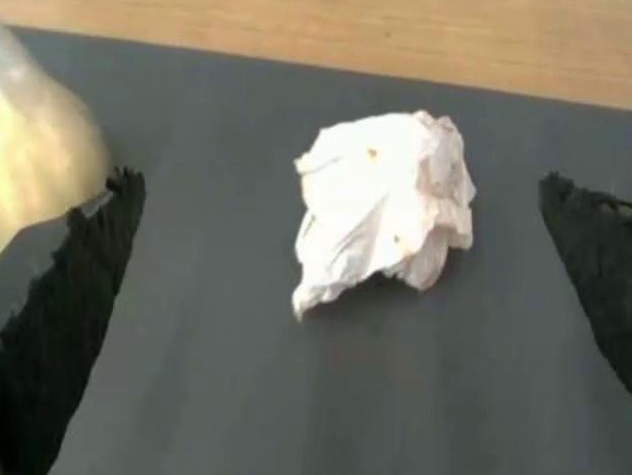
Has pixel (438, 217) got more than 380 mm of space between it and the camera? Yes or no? no
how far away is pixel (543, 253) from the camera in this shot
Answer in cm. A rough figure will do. 21 cm
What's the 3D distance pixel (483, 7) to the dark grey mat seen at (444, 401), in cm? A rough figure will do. 22 cm
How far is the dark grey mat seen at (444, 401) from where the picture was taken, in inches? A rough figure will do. 7 in
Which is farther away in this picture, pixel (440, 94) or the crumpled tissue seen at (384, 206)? pixel (440, 94)
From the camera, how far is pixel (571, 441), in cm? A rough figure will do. 17 cm
